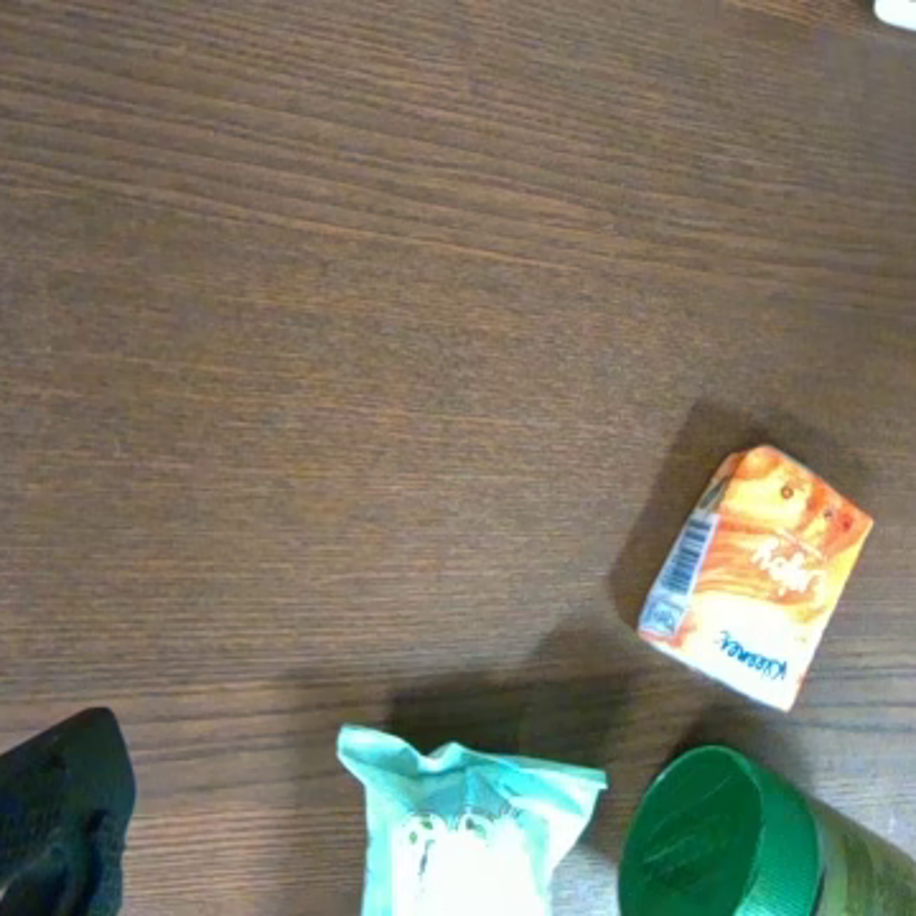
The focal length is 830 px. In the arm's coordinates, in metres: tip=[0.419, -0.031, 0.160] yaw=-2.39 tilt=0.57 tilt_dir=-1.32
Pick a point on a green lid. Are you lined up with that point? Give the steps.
Green lid: pixel (723, 851)
Going straight down, the gripper lands at: (374, 583)
Offset right in the image ~ 0.097 m
Offset up in the image ~ -0.075 m
Image right, in the arm's axes = (cos(yaw), sin(yaw)) = (cos(-2.39), sin(-2.39)) = (-0.731, -0.683)
Image up, in the arm's axes = (-sin(yaw), cos(yaw)) = (0.683, -0.731)
Move = offset right * image right + offset up * image up = 0.097 * (-0.731, -0.683) + (-0.075) * (0.683, -0.731) = (-0.122, -0.011) m
Goal = tip + move = (0.419, -0.031) + (-0.122, -0.011) = (0.297, -0.042) m
Length of the move = sqrt((-0.122)**2 + (-0.011)**2) = 0.122 m
Lined up (within 0.02 m)? 0.122 >= 0.02, so no
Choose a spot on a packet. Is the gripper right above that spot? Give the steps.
Packet: pixel (769, 545)
Going straight down, the gripper lands at: (374, 583)
Offset right in the image ~ 0.126 m
Offset up in the image ~ 0.013 m
Image right, in the arm's axes = (cos(yaw), sin(yaw)) = (cos(-2.39), sin(-2.39)) = (-0.731, -0.683)
Image up, in the arm's axes = (-sin(yaw), cos(yaw)) = (0.683, -0.731)
Move = offset right * image right + offset up * image up = 0.126 * (-0.731, -0.683) + 0.013 * (0.683, -0.731) = (-0.083, -0.096) m
Goal = tip + move = (0.419, -0.031) + (-0.083, -0.096) = (0.336, -0.127) m
Length of the move = sqrt((-0.083)**2 + (-0.096)**2) = 0.127 m
Lined up (within 0.02 m)? 0.127 >= 0.02, so no
